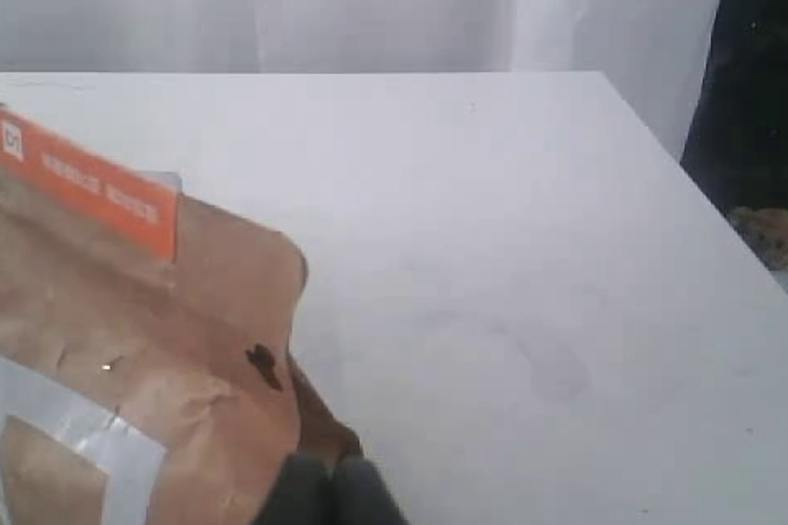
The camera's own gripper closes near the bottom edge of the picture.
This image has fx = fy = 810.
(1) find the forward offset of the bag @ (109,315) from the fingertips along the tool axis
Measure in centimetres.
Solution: 8.5
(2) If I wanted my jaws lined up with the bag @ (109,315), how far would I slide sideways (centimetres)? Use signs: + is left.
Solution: 5.3
